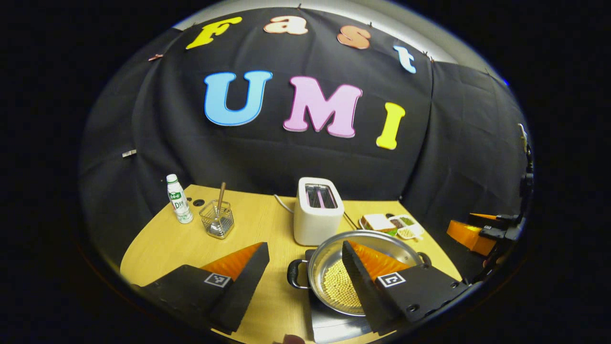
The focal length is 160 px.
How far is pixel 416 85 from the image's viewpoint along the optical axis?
60.8 centimetres

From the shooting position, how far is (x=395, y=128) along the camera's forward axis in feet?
2.386

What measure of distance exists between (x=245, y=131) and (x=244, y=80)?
297mm

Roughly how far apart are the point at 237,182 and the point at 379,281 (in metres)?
0.822

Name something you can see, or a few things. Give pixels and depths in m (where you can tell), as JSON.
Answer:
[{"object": "small white bottle", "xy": [179, 199], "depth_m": 0.373}, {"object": "pot", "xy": [339, 280]}, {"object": "black induction cooktop", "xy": [334, 322]}, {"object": "wire basket", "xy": [217, 220]}]

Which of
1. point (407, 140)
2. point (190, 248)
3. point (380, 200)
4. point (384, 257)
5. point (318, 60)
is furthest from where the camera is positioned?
point (380, 200)

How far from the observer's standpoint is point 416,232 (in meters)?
0.448

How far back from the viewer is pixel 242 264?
0.092 metres

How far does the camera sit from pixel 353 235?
1.038 feet

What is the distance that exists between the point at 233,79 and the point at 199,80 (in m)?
0.206

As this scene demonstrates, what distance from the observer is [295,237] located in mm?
440

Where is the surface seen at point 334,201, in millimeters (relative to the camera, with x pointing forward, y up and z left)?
(436, -89, -89)

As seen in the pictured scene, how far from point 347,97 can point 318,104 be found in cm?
15.8

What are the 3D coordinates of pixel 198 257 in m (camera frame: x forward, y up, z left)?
(0.300, -0.273, 0.310)

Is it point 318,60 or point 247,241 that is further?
point 318,60

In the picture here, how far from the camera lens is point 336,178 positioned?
2.716ft

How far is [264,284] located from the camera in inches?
10.96
